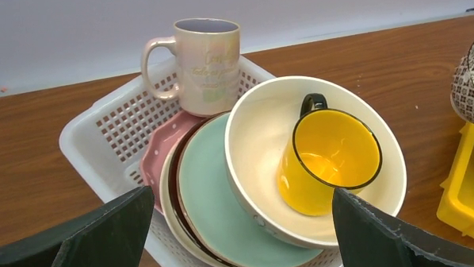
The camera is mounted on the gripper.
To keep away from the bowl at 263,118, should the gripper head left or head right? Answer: left
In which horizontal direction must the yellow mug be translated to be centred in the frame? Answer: left
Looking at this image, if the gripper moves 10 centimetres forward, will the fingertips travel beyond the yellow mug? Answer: no
